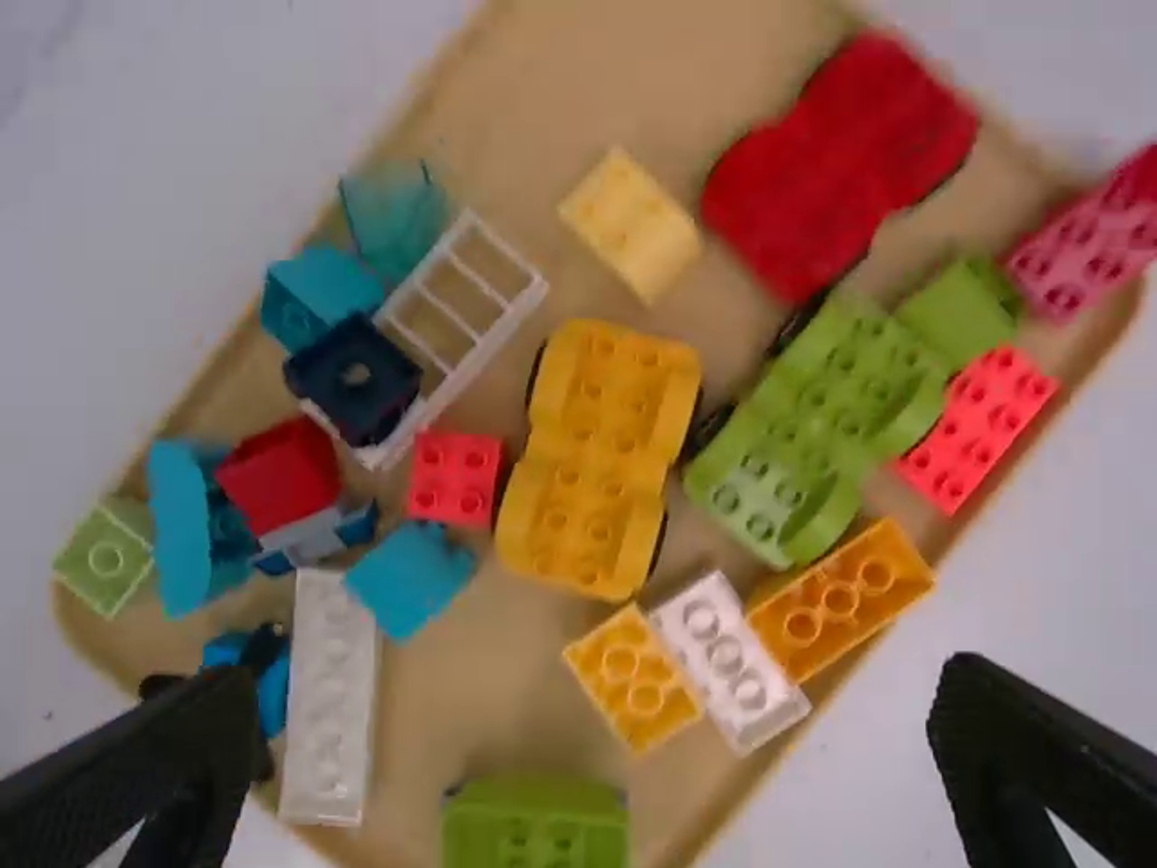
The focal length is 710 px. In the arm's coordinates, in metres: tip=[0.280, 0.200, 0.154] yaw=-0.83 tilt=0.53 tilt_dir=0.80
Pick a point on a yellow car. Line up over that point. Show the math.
Yellow car: pixel (606, 398)
Spot straight below the gripper: (612, 570)
Offset right in the picture ≈ -0.001 m
Offset up in the picture ≈ 0.062 m
Picture right, in the arm's axes = (cos(yaw), sin(yaw)) = (cos(-0.83), sin(-0.83)) = (0.675, -0.738)
Picture up, in the arm's axes = (-sin(yaw), cos(yaw)) = (0.738, 0.675)
Move = offset right × picture right + offset up × picture up = -0.001 × (0.675, -0.738) + 0.062 × (0.738, 0.675) = (0.045, 0.043) m
New position = tip + move = (0.280, 0.200) + (0.045, 0.043) = (0.325, 0.243) m
Distance to move = √(0.045² + 0.043²) = 0.062 m
Already lined up (within 0.02 m)? 0.062 ≥ 0.02, so no
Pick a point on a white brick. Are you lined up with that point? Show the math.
White brick: pixel (729, 662)
Spot straight below the gripper: (612, 570)
Offset right in the picture ≈ 0.044 m
Offset up in the picture ≈ -0.036 m
Picture right, in the arm's axes = (cos(yaw), sin(yaw)) = (cos(-0.83), sin(-0.83)) = (0.675, -0.738)
Picture up, in the arm's axes = (-sin(yaw), cos(yaw)) = (0.738, 0.675)
Move = offset right × picture right + offset up × picture up = 0.044 × (0.675, -0.738) + (-0.036) × (0.738, 0.675) = (0.003, -0.057) m
New position = tip + move = (0.280, 0.200) + (0.003, -0.057) = (0.283, 0.143) m
Distance to move = √(0.003² + (-0.057)²) = 0.057 m
Lined up (within 0.02 m)? 0.057 ≥ 0.02, so no
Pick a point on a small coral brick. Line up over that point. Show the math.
Small coral brick: pixel (454, 481)
Spot straight below the gripper: (612, 570)
Offset right in the picture ≈ -0.057 m
Offset up in the picture ≈ 0.032 m
Picture right, in the arm's axes = (cos(yaw), sin(yaw)) = (cos(-0.83), sin(-0.83)) = (0.675, -0.738)
Picture up, in the arm's axes = (-sin(yaw), cos(yaw)) = (0.738, 0.675)
Move = offset right × picture right + offset up × picture up = -0.057 × (0.675, -0.738) + 0.032 × (0.738, 0.675) = (-0.015, 0.064) m
New position = tip + move = (0.280, 0.200) + (-0.015, 0.064) = (0.265, 0.264) m
Distance to move = √((-0.015)² + 0.064²) = 0.066 m
Already lined up (within 0.02 m)? 0.066 ≥ 0.02, so no
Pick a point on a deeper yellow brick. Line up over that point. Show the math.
Deeper yellow brick: pixel (631, 677)
Spot straight below the gripper: (612, 570)
Offset right in the picture ≈ 0.007 m
Offset up in the picture ≈ -0.039 m
Picture right, in the arm's axes = (cos(yaw), sin(yaw)) = (cos(-0.83), sin(-0.83)) = (0.675, -0.738)
Picture up, in the arm's axes = (-sin(yaw), cos(yaw)) = (0.738, 0.675)
Move = offset right × picture right + offset up × picture up = 0.007 × (0.675, -0.738) + (-0.039) × (0.738, 0.675) = (-0.024, -0.031) m
New position = tip + move = (0.280, 0.200) + (-0.024, -0.031) = (0.256, 0.169) m
Distance to move = √((-0.024)² + (-0.031)²) = 0.039 m
Already lined up (within 0.02 m)? 0.039 ≥ 0.02, so no
